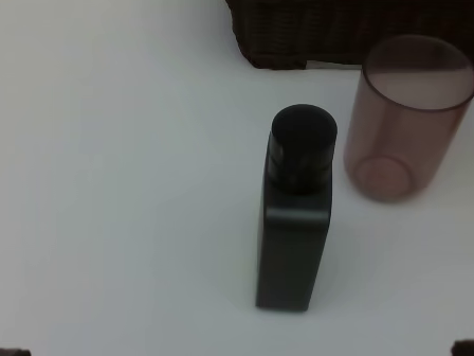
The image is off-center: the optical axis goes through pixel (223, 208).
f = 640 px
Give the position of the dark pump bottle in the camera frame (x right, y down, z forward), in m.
(0.035, -0.014, 0.306)
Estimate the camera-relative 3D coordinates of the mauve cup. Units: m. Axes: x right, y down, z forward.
(0.122, -0.076, 0.400)
